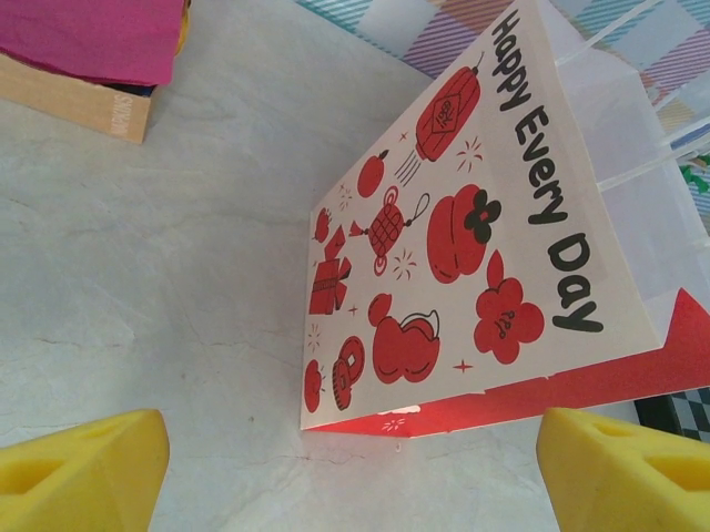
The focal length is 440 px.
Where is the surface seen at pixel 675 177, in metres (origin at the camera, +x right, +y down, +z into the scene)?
(0.186, -0.051, 0.246)

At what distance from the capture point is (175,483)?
28.7 centimetres

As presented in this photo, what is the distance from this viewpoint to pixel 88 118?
34.2 cm

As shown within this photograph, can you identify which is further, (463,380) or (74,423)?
(74,423)

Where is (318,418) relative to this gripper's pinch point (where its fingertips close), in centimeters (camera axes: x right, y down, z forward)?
(-2.3, 7.7, 23.1)

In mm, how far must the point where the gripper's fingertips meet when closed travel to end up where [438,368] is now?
149

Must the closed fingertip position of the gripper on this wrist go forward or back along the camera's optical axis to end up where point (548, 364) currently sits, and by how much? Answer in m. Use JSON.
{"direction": "forward", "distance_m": 0.088}

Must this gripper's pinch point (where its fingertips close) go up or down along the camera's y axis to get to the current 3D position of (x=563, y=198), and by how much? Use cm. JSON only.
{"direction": "up", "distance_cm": 6.5}

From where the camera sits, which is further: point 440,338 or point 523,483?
point 523,483

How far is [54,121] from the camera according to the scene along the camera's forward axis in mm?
343

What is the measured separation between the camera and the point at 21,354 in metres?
0.272

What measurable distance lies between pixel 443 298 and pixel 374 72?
459 millimetres

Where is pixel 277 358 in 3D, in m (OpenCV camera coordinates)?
(-0.058, 0.075, 0.360)

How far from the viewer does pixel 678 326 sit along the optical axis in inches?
7.63

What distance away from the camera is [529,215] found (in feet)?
0.665

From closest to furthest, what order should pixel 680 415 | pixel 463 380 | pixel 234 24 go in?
pixel 463 380, pixel 234 24, pixel 680 415

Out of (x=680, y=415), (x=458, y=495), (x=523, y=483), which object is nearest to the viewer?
(x=458, y=495)

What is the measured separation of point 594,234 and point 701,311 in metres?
0.063

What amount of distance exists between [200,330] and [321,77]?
35.7 cm

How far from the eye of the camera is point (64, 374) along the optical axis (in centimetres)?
28.0

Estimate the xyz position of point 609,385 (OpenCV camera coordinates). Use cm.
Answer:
(14.1, 6.4, 23.3)

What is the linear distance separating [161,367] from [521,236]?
0.256 meters

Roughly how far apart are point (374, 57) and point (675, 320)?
0.544 m

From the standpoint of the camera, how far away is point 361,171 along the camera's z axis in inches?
14.13

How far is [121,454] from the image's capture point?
76 mm

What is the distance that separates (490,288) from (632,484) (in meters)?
0.154

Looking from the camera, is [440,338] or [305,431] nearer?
[440,338]
